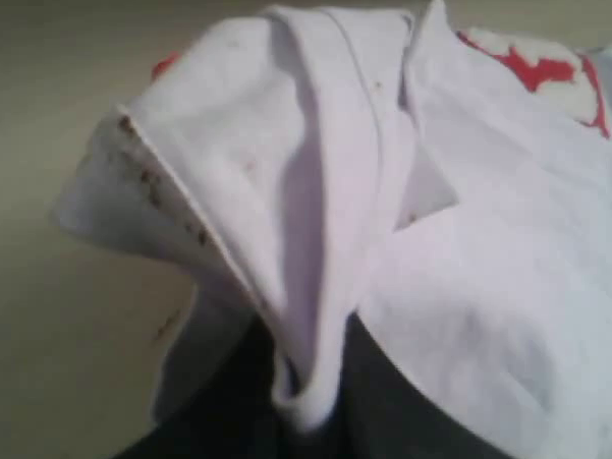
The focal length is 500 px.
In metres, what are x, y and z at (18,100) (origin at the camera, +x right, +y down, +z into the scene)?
(-0.165, -0.074, 0.286)

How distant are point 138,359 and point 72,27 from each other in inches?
8.00

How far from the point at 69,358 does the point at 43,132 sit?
12.6 centimetres

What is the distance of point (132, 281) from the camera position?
0.247 meters

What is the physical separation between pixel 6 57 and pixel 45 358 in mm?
182

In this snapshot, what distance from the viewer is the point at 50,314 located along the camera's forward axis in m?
0.245

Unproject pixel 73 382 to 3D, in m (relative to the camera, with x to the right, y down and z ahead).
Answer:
(-0.106, 0.069, 0.234)

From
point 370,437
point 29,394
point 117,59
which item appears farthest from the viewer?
point 117,59

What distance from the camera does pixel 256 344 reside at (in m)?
0.091

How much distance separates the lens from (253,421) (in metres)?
0.070

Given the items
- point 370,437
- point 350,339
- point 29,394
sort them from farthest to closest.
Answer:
point 29,394 > point 350,339 > point 370,437

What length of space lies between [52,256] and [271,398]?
0.217m

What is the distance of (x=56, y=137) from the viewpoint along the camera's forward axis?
0.906 feet

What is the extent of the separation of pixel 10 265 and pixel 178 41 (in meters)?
0.152

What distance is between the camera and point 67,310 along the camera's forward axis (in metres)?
0.245

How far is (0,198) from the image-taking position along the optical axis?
0.267 meters

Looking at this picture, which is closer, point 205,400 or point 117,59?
point 205,400

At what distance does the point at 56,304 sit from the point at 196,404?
202 millimetres

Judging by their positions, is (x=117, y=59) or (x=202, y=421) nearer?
(x=202, y=421)

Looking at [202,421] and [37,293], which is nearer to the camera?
[202,421]

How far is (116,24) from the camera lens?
0.977 ft

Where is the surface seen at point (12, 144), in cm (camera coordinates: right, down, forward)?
(-16.2, -4.7, 27.7)

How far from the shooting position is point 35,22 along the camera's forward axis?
0.993 ft
